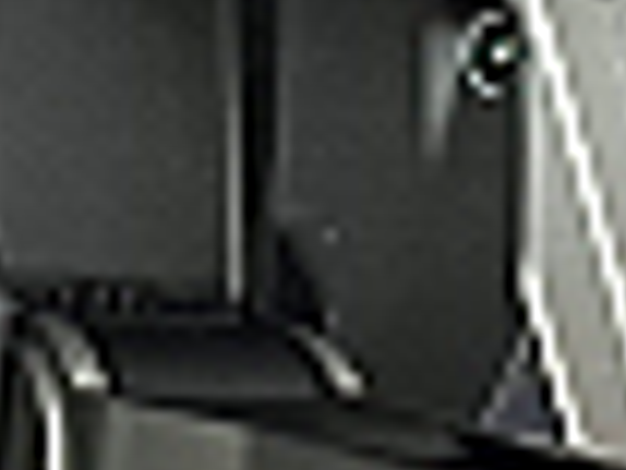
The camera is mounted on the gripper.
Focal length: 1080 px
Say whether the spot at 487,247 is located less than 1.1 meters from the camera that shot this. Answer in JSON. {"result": true}
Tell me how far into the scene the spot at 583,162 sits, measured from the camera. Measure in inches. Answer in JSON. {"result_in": 44.6}
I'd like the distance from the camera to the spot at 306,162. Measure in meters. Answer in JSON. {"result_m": 0.657}
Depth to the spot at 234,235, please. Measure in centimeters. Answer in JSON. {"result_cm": 65.2}
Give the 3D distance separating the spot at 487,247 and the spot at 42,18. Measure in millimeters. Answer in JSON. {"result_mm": 348}
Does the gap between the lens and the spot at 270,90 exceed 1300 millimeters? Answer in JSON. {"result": false}
